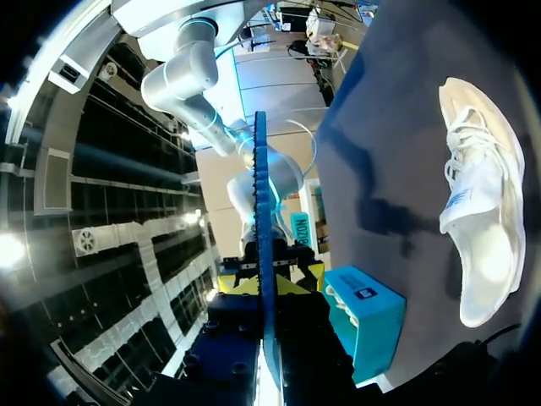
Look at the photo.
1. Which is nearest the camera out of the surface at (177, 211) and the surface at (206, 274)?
the surface at (177, 211)
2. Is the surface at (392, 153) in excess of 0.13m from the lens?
yes
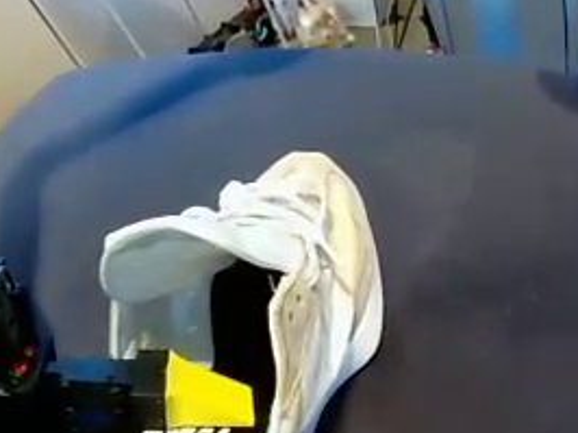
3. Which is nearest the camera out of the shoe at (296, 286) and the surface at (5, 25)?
the shoe at (296, 286)
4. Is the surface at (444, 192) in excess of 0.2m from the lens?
yes
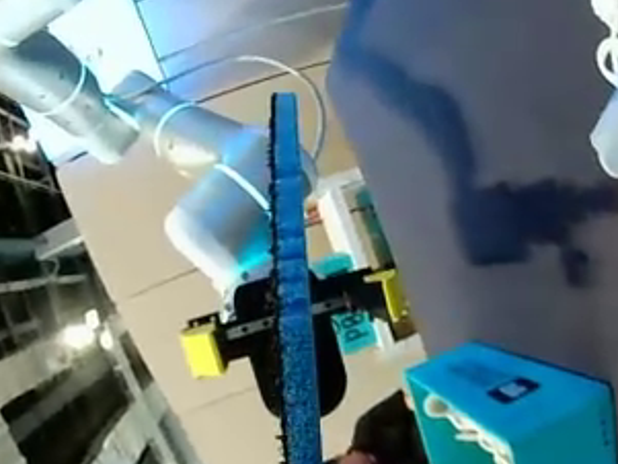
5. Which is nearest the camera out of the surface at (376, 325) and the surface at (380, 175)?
the surface at (380, 175)
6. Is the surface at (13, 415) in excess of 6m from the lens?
no
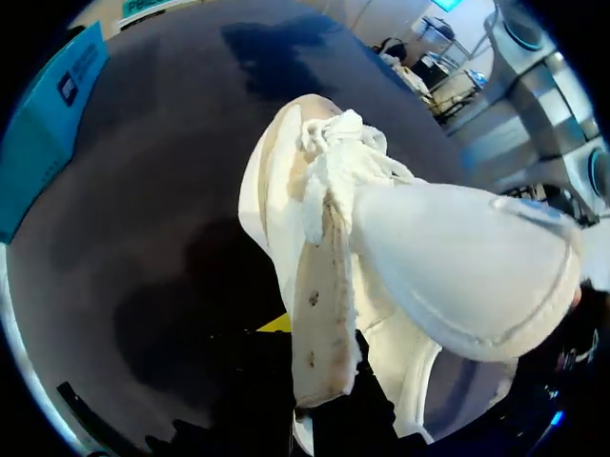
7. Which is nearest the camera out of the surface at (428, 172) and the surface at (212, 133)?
the surface at (212, 133)
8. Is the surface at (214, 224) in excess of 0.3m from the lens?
no
